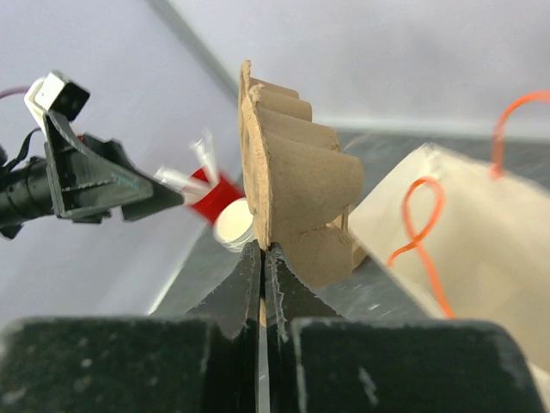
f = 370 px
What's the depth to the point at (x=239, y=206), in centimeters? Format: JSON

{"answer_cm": 68.8}

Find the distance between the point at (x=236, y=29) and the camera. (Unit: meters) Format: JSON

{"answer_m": 0.810}

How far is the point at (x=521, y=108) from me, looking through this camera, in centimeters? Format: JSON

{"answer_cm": 59.7}

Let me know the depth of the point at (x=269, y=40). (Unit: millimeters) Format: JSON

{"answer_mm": 782}

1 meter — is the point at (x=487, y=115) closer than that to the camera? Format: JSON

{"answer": true}

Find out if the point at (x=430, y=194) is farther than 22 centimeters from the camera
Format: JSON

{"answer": true}

